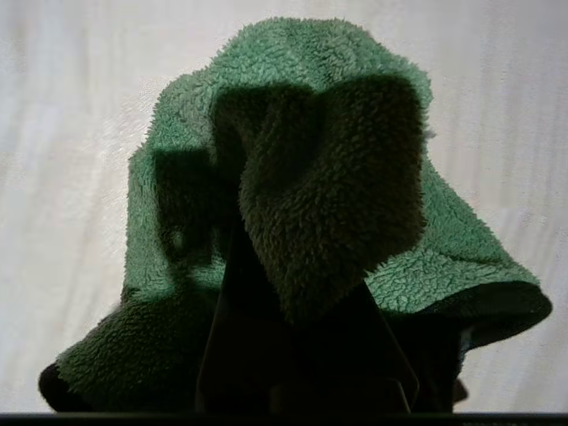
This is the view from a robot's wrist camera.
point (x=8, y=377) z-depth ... 13 centimetres
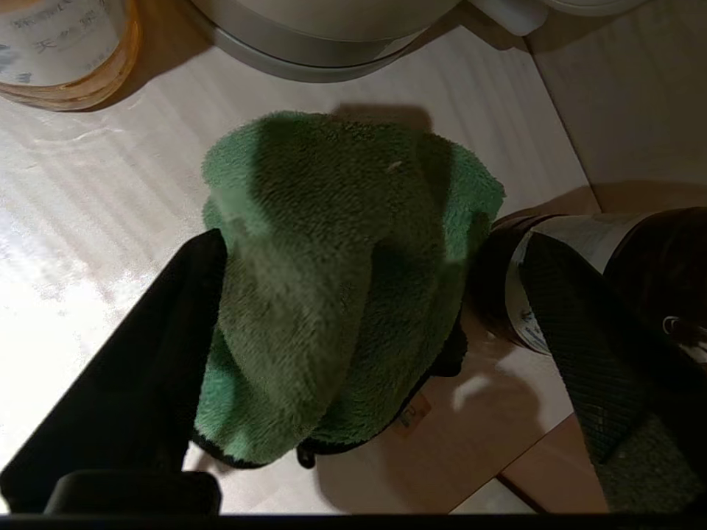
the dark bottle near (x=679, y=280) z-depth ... 13 centimetres
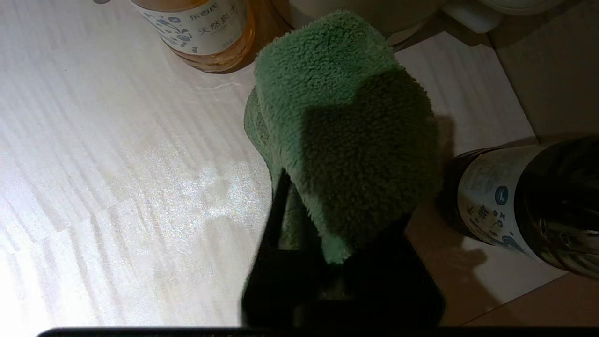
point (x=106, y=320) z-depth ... 23 centimetres
